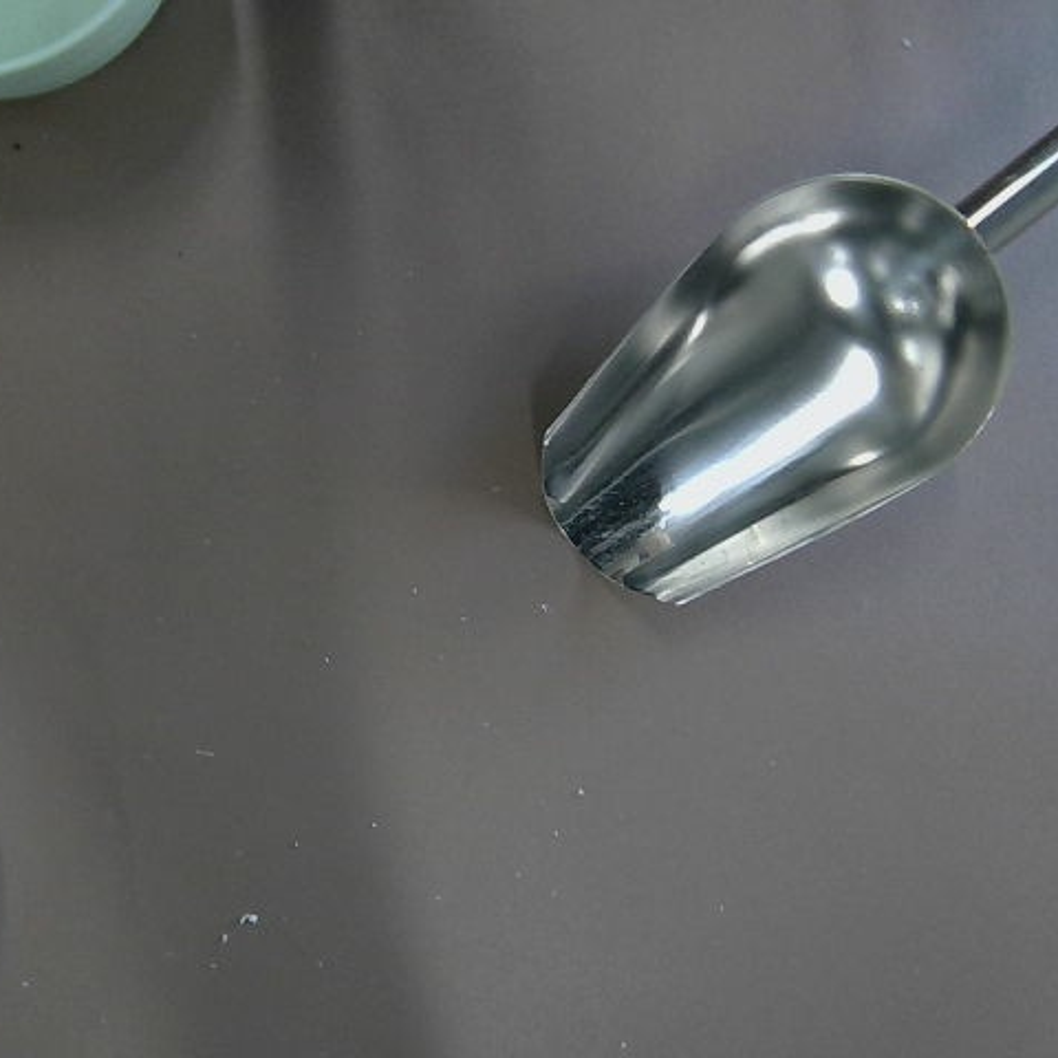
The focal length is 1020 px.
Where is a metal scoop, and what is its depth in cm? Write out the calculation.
Location: (821, 362)
Edges: (773, 195), (987, 418)
Apparent size = sqrt((987 - 773)^2 + (418 - 195)^2) = 309 px
Physical size ≈ 9.1 cm
Depth = focal length * physical size / apparent size = 1020 * 9.1 / 309 = 30.0 cm
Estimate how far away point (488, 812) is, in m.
0.34
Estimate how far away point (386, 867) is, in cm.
34.2
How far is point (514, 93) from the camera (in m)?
0.34
